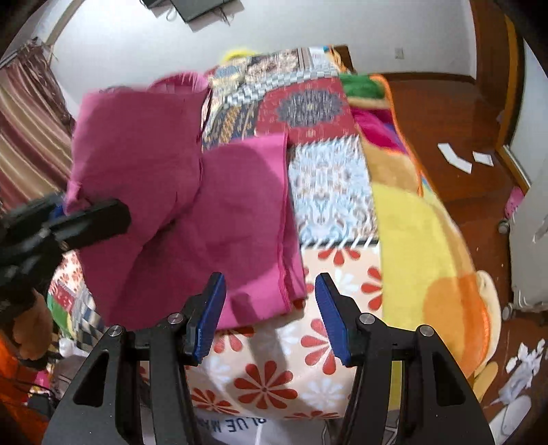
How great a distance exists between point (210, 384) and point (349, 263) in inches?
5.30

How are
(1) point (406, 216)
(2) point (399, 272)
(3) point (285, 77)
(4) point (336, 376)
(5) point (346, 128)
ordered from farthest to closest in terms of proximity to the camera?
1. (3) point (285, 77)
2. (5) point (346, 128)
3. (1) point (406, 216)
4. (2) point (399, 272)
5. (4) point (336, 376)

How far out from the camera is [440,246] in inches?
5.25

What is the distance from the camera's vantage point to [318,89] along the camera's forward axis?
0.327 meters

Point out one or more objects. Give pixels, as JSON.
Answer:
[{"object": "wooden floor", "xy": [445, 113]}, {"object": "pants", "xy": [233, 219]}]

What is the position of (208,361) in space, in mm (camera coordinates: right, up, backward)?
(-41, -93, -119)

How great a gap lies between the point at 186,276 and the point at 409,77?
2.030 m

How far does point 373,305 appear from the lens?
0.122m

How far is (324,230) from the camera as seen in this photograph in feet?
0.576

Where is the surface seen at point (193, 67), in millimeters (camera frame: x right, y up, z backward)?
(-579, 1247, -1231)

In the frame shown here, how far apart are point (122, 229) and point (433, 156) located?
1157mm

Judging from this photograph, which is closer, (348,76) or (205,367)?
(205,367)

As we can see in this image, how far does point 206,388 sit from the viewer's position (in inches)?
4.46

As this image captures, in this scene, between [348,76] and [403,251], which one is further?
[348,76]

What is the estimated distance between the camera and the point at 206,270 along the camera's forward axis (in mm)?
160

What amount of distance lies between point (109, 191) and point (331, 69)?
0.485 metres

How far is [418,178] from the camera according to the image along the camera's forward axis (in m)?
0.234

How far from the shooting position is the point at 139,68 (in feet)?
3.724
